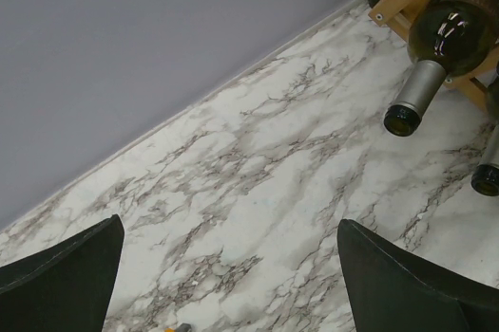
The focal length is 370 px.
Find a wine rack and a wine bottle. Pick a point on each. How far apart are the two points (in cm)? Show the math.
Wine rack: at (396, 10), depth ≈ 36.9 cm
Wine bottle: at (453, 34), depth ≈ 32.2 cm
Difference in the image plane ≈ 5.2 cm
Depth difference = 36.9 - 32.2 = 4.7 cm
Distance = √(difference in the image plane² + depth difference²) = √(5.2² + 4.7²) = 7.0 cm
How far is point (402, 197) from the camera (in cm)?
44.0
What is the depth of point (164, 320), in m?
0.455
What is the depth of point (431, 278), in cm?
8.8
